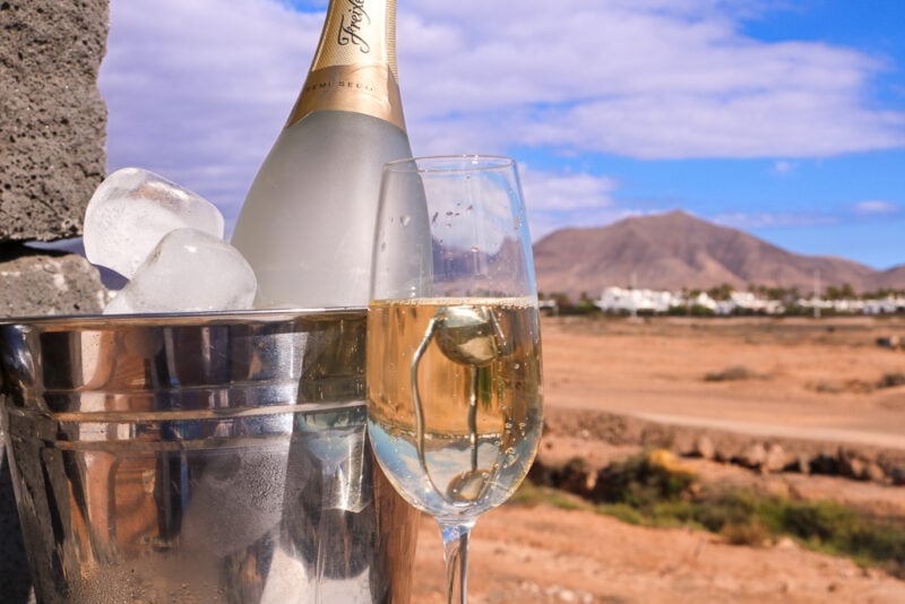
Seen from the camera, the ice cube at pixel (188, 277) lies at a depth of 57.9 cm.
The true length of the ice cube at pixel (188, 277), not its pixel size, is 6.2 cm.
